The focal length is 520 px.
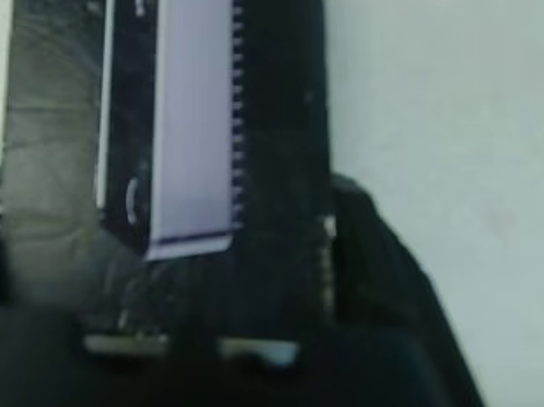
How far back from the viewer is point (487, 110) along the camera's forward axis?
5.24 inches

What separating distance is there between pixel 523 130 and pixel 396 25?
38 mm

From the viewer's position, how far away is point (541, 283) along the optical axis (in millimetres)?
126

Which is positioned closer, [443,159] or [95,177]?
[95,177]

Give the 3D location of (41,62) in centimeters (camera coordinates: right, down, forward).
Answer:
(-4.1, -2.6, 8.7)

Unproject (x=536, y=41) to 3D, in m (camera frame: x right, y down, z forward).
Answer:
(0.062, -0.039, 0.143)

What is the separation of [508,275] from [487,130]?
33 mm

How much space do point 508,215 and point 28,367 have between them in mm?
111

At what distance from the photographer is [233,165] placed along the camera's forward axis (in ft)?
0.30

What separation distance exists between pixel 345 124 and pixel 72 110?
0.06 metres

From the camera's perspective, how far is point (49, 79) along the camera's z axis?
0.09 metres

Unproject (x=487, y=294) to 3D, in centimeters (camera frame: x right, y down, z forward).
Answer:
(4.4, 1.9, 12.1)

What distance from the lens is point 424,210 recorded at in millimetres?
122

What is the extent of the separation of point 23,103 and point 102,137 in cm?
1.5

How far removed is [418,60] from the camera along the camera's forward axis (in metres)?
0.13

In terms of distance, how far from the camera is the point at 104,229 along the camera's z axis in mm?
82

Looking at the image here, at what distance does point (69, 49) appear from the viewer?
0.09 meters

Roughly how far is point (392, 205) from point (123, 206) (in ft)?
0.20

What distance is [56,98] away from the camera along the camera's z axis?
86 millimetres
